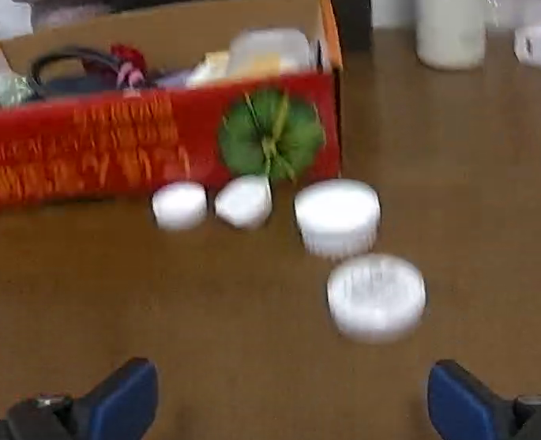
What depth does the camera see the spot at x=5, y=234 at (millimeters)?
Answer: 330 millimeters
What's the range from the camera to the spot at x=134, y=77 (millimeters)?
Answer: 432 millimeters
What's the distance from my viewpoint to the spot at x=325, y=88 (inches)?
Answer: 11.6 inches
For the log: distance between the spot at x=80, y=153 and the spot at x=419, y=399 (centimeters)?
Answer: 22.9 centimeters
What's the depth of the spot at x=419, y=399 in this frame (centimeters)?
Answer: 19.7 centimeters
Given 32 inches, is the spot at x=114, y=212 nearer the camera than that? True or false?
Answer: true
